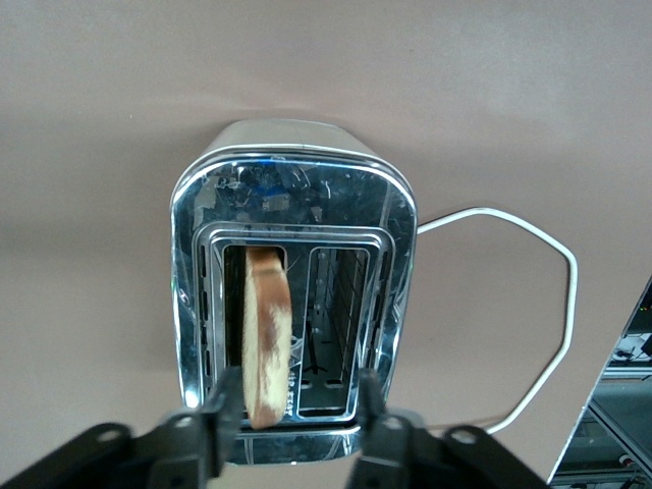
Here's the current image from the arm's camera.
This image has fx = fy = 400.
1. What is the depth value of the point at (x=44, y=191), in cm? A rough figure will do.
Approximately 37 centimeters
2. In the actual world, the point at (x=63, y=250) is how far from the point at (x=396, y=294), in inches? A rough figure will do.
Approximately 14 inches
